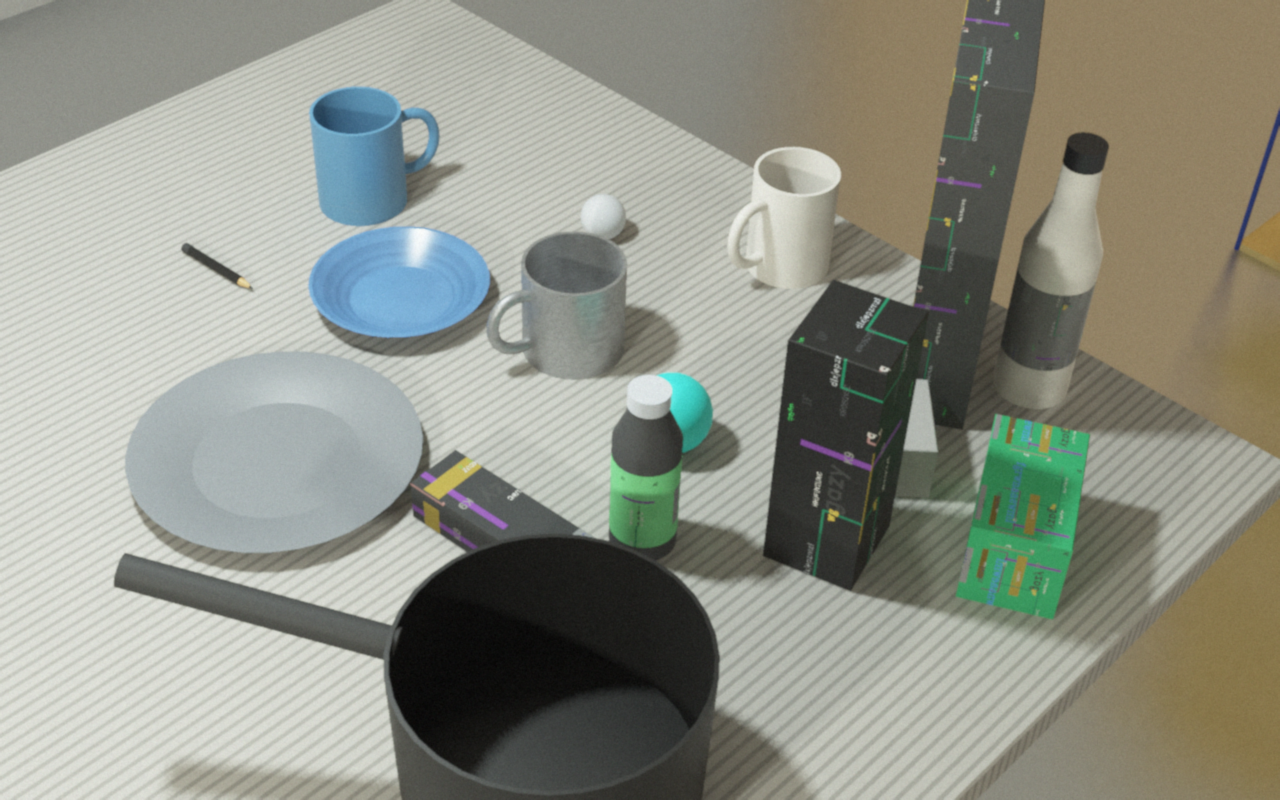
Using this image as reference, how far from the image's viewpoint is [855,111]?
3.388m

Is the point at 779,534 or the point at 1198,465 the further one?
the point at 1198,465

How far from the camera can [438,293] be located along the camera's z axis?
1.471 metres

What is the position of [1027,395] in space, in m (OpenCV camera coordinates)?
(0.307, -0.004, 1.386)

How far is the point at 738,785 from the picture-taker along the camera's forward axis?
1.114m

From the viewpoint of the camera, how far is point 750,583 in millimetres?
1244

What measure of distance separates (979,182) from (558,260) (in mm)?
364

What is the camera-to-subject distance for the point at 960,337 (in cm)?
131.3

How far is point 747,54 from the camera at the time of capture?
3.533 m

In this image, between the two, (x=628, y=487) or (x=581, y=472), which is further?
(x=581, y=472)

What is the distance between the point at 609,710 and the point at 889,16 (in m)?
2.765

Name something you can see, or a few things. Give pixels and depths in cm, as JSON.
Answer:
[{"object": "pot", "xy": [517, 668], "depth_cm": 117.4}, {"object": "bottle", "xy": [646, 470], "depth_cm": 119.5}]

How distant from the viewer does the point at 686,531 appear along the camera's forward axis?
4.199 ft

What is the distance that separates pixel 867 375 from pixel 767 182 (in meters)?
0.424

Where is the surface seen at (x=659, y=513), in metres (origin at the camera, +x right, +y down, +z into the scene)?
(0.014, 0.080, 1.226)

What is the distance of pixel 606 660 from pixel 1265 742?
141.2 centimetres

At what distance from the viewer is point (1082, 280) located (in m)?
1.310

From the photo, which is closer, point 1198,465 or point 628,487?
point 628,487
